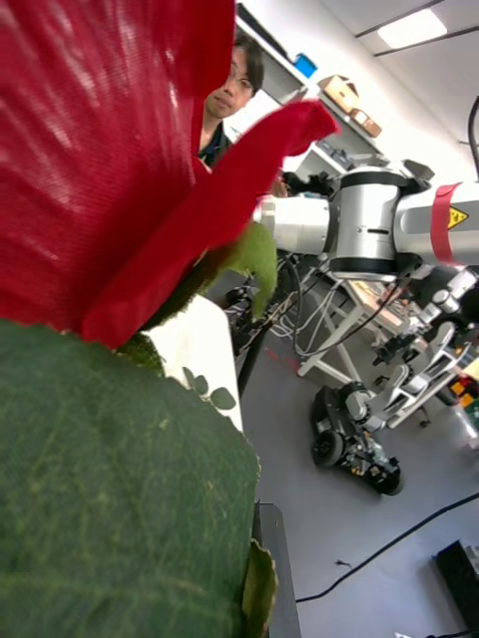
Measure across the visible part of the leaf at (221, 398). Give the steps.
True size ≈ 4.5 cm
Edges: (215, 389), (229, 409)
Size in pixels = √((229 - 215)² + (409 - 389)²) = 24 px
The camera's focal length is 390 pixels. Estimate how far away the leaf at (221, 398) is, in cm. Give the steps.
Distance = focal length × true size / size in pixels = 390 × 4.5 / 24 = 73.1 cm
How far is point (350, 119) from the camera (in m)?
4.83
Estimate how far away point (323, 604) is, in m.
1.49
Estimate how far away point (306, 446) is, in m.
2.24
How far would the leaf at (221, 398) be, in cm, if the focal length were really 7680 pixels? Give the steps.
Distance = focal length × true size / size in pixels = 7680 × 4.5 / 24 = 1440.0 cm
